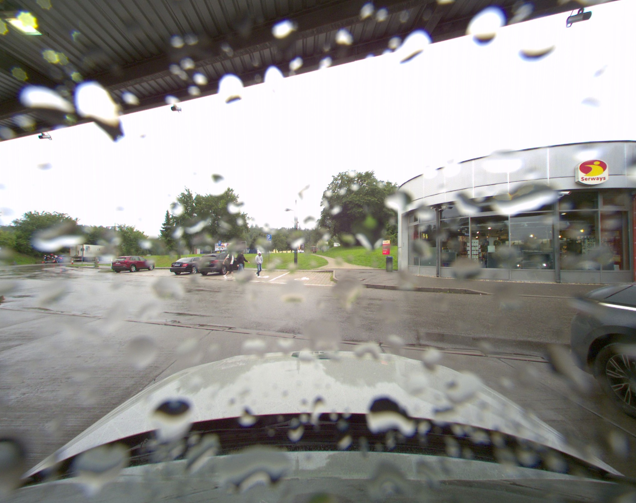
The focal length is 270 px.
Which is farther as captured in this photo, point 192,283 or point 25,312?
point 192,283

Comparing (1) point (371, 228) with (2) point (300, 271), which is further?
(1) point (371, 228)

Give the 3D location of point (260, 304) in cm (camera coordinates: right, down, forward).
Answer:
(-173, 155, 802)

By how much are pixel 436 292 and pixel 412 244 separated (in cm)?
769

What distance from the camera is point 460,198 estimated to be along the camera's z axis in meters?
12.8

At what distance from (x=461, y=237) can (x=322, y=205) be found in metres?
29.1

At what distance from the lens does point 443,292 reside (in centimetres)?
957

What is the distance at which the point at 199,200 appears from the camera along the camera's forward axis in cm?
4980

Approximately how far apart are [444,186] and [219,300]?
1155cm

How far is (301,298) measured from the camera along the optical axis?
28.7 ft

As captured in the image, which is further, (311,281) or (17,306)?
(311,281)

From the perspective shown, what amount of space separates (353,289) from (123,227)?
77.6 metres

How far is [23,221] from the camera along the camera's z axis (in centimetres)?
5134

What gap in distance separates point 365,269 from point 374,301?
10.9 metres

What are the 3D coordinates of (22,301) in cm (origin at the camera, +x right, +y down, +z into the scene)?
(-1020, 168, 899)

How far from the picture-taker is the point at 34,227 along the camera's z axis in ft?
169

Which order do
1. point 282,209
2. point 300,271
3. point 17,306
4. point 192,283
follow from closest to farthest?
point 17,306
point 192,283
point 300,271
point 282,209

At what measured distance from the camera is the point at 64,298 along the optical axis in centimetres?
928

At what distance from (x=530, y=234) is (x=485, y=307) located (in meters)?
16.2

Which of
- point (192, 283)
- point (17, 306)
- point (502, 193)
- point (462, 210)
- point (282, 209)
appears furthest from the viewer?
point (282, 209)

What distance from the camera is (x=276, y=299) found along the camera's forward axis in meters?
8.69

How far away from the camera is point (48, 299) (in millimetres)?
9097

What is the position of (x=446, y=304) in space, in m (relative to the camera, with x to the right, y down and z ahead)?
(3.59, 1.45, 7.67)
